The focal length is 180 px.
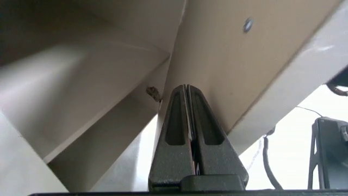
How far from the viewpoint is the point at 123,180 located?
649 millimetres

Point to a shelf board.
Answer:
[76,93]
